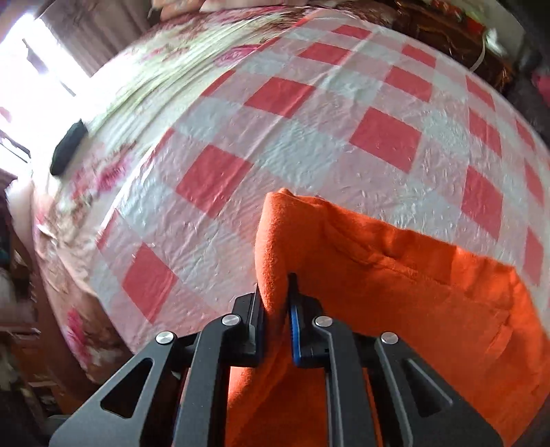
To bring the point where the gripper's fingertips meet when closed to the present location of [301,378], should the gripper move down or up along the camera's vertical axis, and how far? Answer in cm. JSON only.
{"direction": "down", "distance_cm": 6.4}

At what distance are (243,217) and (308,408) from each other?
0.15 meters

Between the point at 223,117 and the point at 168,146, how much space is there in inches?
2.60

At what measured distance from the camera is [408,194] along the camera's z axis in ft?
0.46

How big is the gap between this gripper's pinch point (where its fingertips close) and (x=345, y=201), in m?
0.07

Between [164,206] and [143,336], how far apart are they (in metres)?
0.12

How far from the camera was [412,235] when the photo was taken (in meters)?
0.12

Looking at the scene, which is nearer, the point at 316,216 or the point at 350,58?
the point at 316,216

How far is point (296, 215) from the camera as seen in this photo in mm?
117

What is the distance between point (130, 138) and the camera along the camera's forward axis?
0.41 metres

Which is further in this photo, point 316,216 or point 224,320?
point 316,216

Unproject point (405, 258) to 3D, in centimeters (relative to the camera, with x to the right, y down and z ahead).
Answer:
(8.5, 2.0, 12.0)

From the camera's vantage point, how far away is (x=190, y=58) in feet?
1.56

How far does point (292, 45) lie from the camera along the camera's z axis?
218mm

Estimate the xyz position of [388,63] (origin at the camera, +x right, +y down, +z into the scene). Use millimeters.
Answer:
(148, -216, 184)

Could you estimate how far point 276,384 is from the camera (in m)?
0.12

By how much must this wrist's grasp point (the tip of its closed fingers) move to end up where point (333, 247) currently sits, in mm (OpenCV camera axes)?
(35, -24, 2)

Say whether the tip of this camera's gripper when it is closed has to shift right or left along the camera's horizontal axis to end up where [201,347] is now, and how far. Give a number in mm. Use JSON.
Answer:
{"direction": "left", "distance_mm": 27}

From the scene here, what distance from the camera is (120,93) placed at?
0.53m

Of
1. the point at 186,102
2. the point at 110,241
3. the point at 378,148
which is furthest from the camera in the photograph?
the point at 186,102

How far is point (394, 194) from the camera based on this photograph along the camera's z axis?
0.462 ft

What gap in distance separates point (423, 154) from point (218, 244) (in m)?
0.19

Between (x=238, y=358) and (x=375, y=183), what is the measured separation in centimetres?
14.5

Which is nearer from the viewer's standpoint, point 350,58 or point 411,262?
point 411,262

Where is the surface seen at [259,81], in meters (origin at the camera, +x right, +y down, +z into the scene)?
(-0.019, -0.167, 0.200)

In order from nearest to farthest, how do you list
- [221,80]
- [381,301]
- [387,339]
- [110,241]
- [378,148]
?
[387,339] < [381,301] < [378,148] < [110,241] < [221,80]

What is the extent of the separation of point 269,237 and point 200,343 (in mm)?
61
